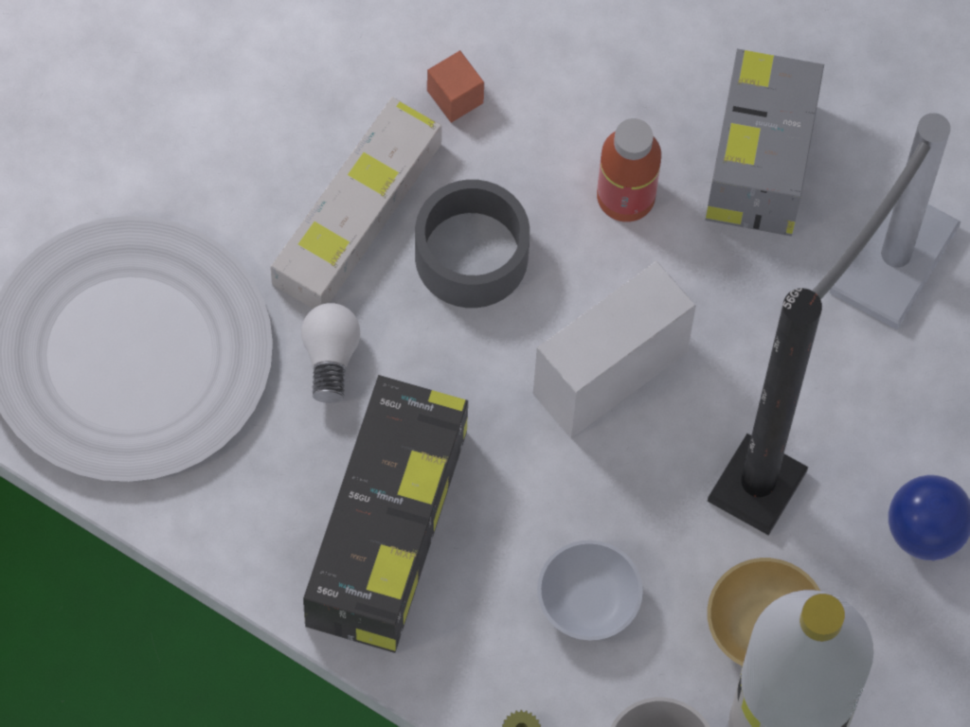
Q: i need the depth for the block at (455, 86)
1: 1404 cm
2: 3007 cm
3: 656 cm
4: 306 cm
A: 4
Q: Tell me the distance from the viewpoint to the bottle at (629, 171).
1: 625 cm
2: 299 cm
A: 2
Q: Based on this photo, what's the distance between the block at (455, 86) and the box at (386, 514)?
1: 26 cm
2: 38 cm
A: 2
Q: how far away is the bottle at (629, 171) from the spot at pixel (691, 332)
1: 5 cm
2: 8 cm
3: 22 cm
4: 14 cm
A: 4
Q: the depth at the plate at (131, 348)?
1: 301 cm
2: 143 cm
A: 1
Q: From this vantage point, how far off is the box at (386, 514)?
1: 168 cm
2: 289 cm
A: 2
Q: From where this photo was taken, how far away is the spot at pixel (90, 381)?
1: 187 cm
2: 300 cm
3: 117 cm
A: 2
